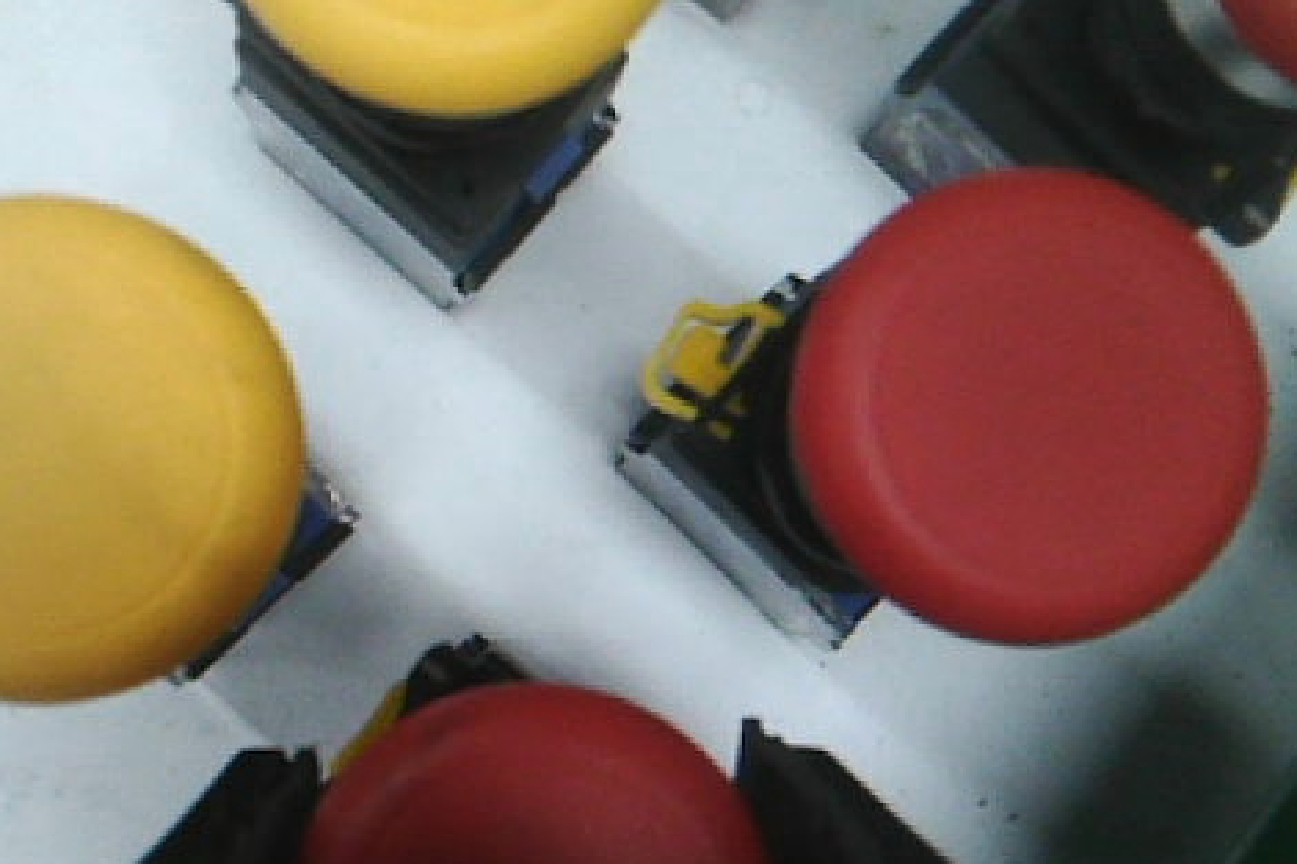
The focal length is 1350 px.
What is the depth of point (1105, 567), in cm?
10.7
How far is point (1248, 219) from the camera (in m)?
0.147
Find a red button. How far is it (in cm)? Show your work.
Position in the image: (1030, 396)
Edges: (879, 231), (1182, 586)
Span in the image = √((1182 - 879)² + (586 - 231)²) = 467 px
True span ≈ 3.7 cm
Depth = focal length · true span / span in the image = 1350 · 3.7 / 467 = 10.7 cm
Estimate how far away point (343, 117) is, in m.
0.139
